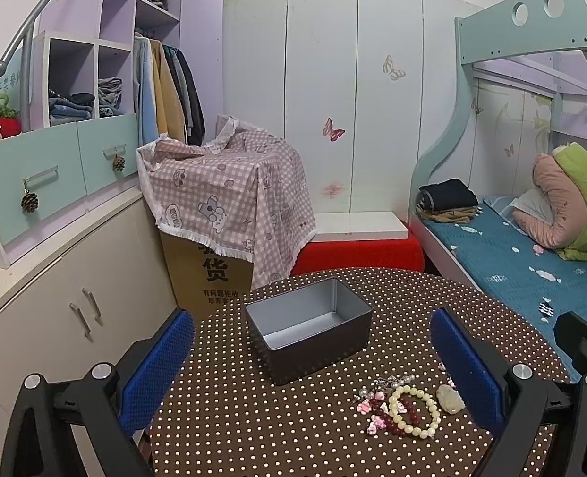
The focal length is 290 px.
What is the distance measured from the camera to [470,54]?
1.17 metres

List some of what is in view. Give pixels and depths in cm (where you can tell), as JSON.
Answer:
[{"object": "grey tin", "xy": [309, 329]}, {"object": "bed", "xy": [526, 271], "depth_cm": 96.1}, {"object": "round table", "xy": [314, 469], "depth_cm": 22.2}]

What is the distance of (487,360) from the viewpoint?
6.8 centimetres

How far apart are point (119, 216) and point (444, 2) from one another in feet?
6.67

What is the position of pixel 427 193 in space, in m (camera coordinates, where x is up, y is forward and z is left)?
(0.248, 1.491, -0.738)

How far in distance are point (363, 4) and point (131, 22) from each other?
1.24 metres

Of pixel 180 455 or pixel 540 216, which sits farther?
pixel 540 216

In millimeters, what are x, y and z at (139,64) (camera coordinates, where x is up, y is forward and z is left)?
(708, 938, 658)

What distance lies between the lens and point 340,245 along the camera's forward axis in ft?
4.79

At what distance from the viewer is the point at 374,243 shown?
1455 millimetres

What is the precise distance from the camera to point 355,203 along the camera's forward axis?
1.75 metres

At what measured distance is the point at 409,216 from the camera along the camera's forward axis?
1754 mm

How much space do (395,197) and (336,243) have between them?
55.5 centimetres

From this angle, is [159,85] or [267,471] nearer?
[267,471]

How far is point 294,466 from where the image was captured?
22.6 centimetres

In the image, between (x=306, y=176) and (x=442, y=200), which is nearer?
(x=442, y=200)

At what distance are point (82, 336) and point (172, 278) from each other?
0.56m

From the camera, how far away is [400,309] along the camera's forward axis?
444 millimetres
